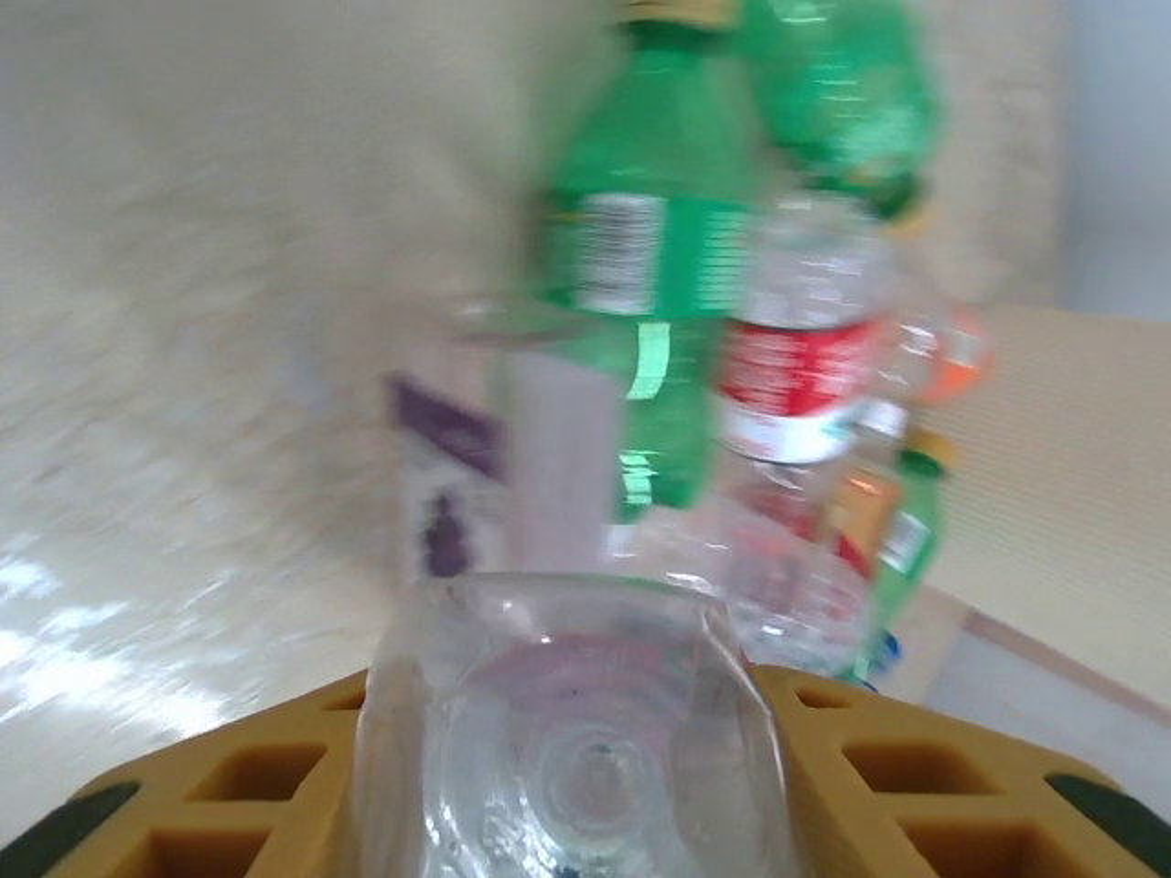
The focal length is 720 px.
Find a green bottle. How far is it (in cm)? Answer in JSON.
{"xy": [652, 187], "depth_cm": 18.9}
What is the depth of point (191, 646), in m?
0.194
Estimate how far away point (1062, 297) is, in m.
0.657
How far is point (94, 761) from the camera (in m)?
0.185
